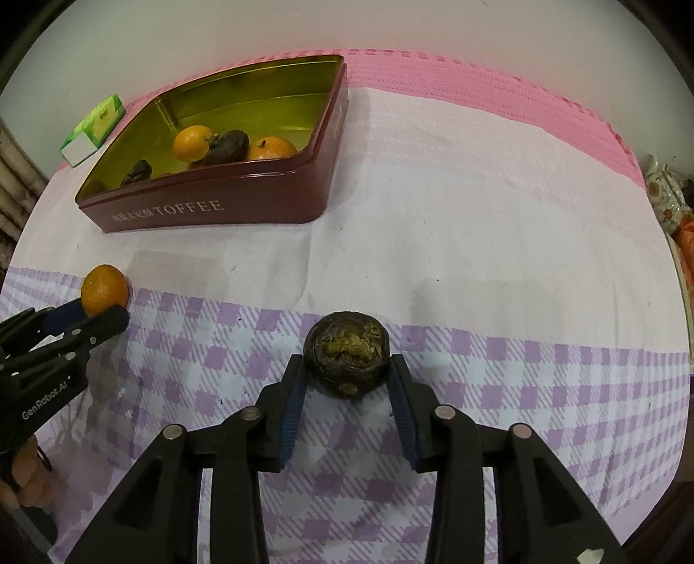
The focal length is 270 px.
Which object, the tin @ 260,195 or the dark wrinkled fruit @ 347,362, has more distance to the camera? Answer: tin
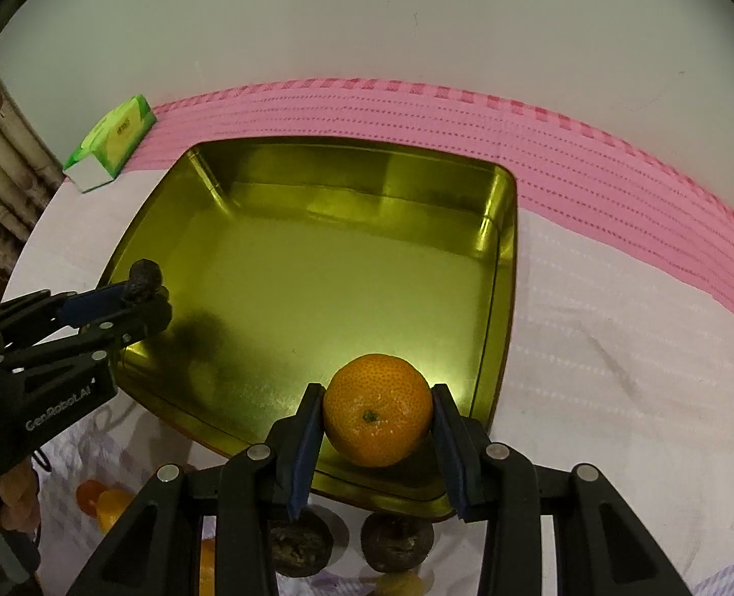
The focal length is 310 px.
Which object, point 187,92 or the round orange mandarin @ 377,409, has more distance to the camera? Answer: point 187,92
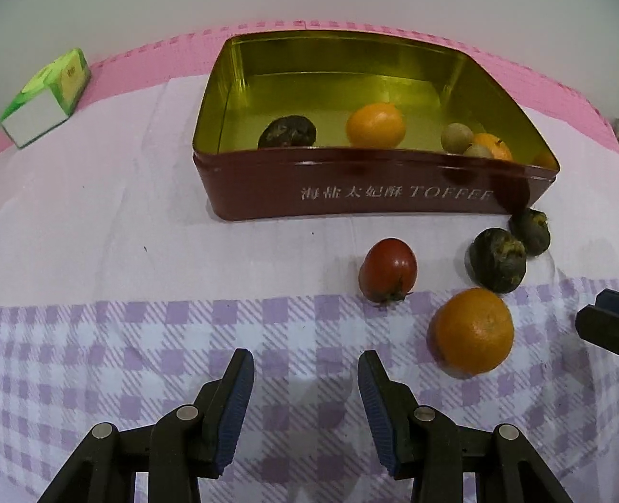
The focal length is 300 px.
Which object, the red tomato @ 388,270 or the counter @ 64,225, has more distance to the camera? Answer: counter
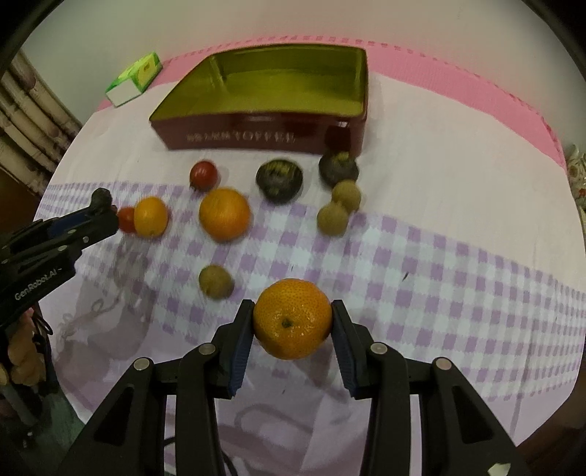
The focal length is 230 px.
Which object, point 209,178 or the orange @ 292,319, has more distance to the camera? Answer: point 209,178
